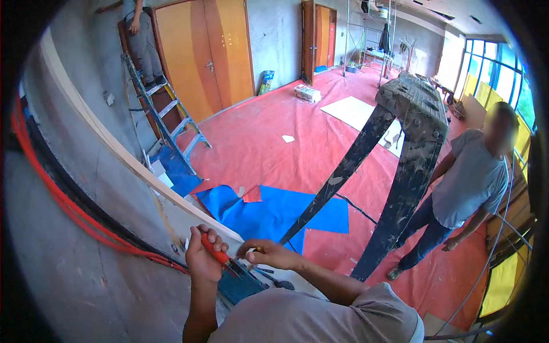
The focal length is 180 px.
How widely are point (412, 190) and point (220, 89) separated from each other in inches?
128.63

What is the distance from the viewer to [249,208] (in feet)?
5.75

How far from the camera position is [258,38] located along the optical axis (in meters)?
2.65

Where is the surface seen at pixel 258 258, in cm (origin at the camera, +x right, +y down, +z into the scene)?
(-3.2, 17.9, 34.0)

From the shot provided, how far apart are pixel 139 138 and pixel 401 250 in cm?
343.7

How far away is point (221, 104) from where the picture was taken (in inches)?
122.37

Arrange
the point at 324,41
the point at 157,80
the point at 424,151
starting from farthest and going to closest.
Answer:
the point at 324,41, the point at 157,80, the point at 424,151

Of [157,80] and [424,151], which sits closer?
[424,151]

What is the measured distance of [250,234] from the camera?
148.2 cm

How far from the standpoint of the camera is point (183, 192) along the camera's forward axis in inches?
74.07

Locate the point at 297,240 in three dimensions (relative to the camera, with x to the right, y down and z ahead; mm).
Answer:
(215, 604, 1520)

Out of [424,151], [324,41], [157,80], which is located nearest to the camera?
[424,151]

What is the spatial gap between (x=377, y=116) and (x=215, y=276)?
0.46m

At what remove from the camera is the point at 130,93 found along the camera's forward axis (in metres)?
1.45

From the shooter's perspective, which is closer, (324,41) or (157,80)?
(157,80)

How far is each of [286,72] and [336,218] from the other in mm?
3446

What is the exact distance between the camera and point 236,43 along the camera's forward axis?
2384mm

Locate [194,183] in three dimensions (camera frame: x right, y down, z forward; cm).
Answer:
(-96.2, 11.5, 198.8)

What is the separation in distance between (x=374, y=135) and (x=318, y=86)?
4.04 metres

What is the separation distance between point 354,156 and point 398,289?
1786 millimetres

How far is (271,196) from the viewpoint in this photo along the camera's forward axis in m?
1.83

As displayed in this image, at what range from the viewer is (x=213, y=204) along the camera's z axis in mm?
1765
